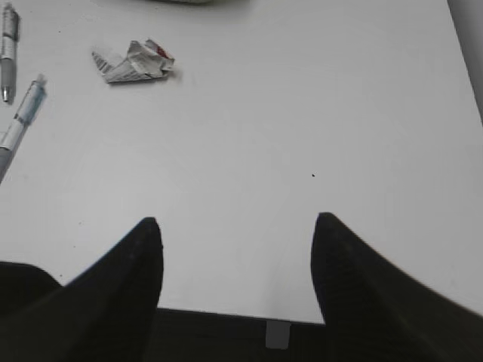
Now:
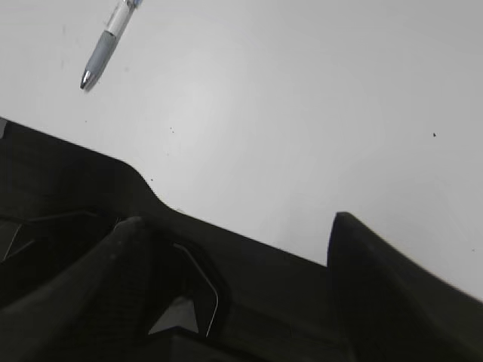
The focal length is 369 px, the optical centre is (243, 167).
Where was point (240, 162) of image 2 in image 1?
hidden
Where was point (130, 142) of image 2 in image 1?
[35, 243]
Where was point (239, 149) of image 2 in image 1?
hidden
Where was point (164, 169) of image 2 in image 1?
[73, 262]
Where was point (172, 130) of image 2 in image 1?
[78, 222]
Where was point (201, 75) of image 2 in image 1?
[100, 167]
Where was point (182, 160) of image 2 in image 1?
[91, 248]
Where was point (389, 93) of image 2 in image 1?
[269, 148]
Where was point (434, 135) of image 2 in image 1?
[314, 173]
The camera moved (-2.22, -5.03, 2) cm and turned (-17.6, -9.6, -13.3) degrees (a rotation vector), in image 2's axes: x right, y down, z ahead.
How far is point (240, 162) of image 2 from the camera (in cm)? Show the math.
Match in image 1: hidden, so can't triangulate
Depth ≈ 30.9 cm
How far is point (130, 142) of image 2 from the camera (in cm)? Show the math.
Match in image 1: (35, 243)
Lens distortion: small
With the camera's turn undone = (35, 243) rotated by (17.6, 9.6, 13.3) degrees = (111, 88)
Parallax in y = 88 - 142 = -54 px
Pixels from centre = 88 - 167 = -79 px
Depth = (focal length × move down - pixels from centre × move ahead) / parallax = (369 × (-5.03) - (-79) × 2) / (-54) = (-1856.07 - (-158)) / (-54) = -1698.07 / (-54) = 31.4 cm
